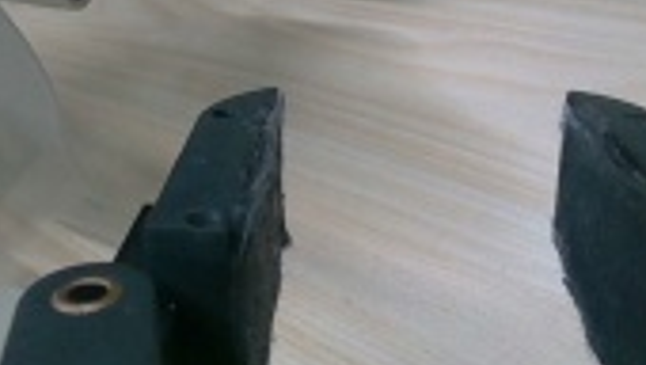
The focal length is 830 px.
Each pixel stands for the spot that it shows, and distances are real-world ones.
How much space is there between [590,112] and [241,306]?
46mm

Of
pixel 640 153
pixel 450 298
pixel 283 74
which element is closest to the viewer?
pixel 640 153

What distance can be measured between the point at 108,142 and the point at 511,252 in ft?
0.553

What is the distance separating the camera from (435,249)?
23.2 cm

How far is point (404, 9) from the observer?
309 mm

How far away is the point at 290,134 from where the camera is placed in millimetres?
285

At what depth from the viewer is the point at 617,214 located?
0.082 metres

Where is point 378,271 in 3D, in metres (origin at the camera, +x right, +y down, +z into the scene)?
(0.016, 0.024, 0.234)

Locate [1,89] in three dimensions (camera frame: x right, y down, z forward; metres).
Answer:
(-0.075, -0.022, 0.195)

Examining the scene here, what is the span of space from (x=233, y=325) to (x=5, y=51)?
140 mm

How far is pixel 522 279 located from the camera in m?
0.215

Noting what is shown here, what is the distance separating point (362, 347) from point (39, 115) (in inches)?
3.93

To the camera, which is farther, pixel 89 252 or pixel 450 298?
pixel 89 252

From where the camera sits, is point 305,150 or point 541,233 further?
point 305,150

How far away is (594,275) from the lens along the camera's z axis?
0.090 meters

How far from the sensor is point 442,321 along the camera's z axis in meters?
0.216

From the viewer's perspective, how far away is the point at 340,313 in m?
0.229

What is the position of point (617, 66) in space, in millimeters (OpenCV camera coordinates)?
(92, -36, 252)

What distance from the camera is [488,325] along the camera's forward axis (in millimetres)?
210

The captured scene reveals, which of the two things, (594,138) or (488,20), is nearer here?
(594,138)

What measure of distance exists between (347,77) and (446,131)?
0.168ft

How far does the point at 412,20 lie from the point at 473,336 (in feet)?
0.443

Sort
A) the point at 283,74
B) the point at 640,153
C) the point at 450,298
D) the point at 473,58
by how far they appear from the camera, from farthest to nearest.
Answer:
the point at 283,74, the point at 473,58, the point at 450,298, the point at 640,153
